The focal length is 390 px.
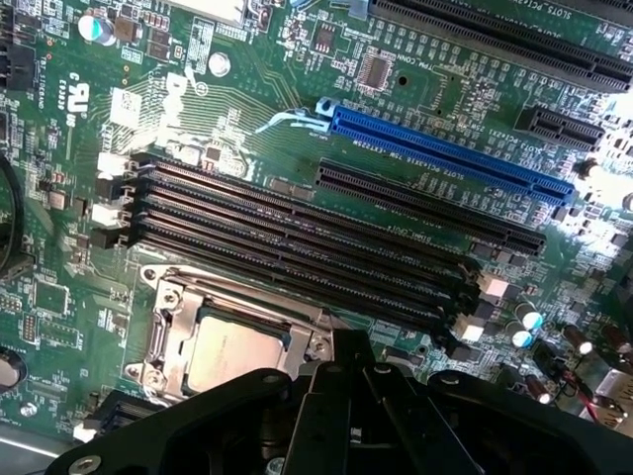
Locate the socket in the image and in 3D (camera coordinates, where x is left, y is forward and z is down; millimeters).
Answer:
(169, 327), at (67, 178, 39)

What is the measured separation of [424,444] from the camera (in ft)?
0.244

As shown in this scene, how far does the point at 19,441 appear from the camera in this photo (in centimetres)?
20.9

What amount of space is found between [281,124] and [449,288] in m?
0.094

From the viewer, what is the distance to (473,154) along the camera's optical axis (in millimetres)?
136

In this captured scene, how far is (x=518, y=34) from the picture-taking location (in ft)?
0.403

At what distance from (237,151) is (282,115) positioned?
0.030 metres

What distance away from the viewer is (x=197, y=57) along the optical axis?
0.469 feet

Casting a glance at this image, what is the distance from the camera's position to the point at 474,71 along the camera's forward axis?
137 millimetres

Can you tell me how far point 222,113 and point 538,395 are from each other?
17.6cm

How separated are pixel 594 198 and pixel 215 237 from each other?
0.151 m

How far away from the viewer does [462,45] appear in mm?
134

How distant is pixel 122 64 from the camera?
0.146 m

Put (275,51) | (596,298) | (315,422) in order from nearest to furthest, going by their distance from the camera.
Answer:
(315,422)
(275,51)
(596,298)

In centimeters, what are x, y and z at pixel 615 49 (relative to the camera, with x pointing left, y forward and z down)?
(-10.2, 13.1, -6.5)

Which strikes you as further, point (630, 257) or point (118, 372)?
point (118, 372)

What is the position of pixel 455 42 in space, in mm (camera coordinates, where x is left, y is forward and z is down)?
(-48, 134, -69)
